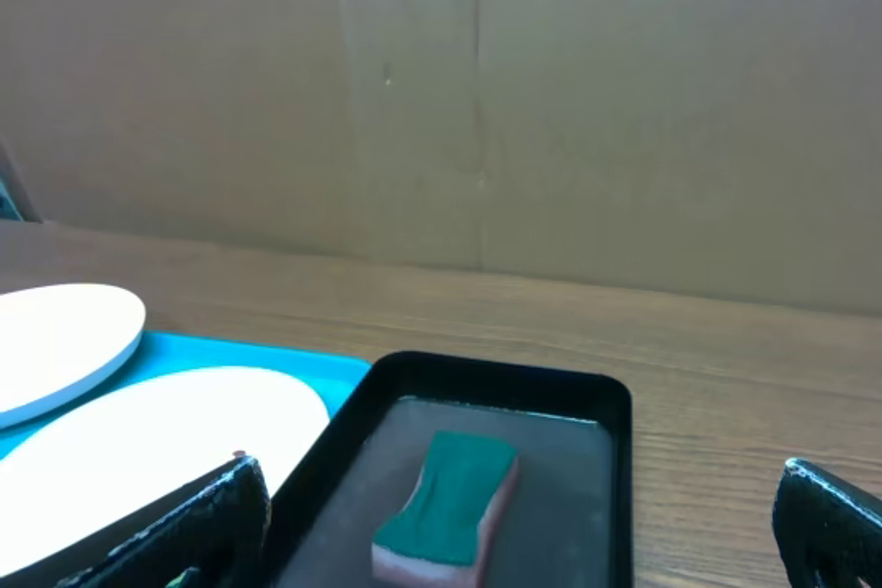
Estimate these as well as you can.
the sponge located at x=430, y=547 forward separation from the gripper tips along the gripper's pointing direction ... 113mm.
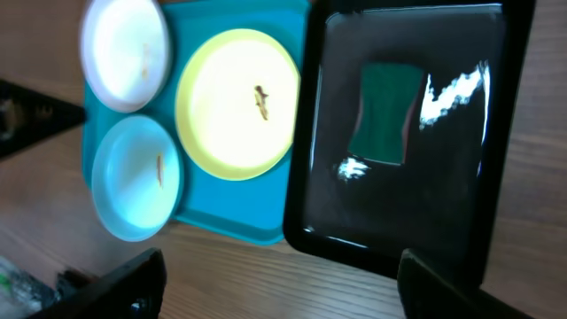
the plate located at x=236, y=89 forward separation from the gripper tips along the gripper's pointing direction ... 303mm.
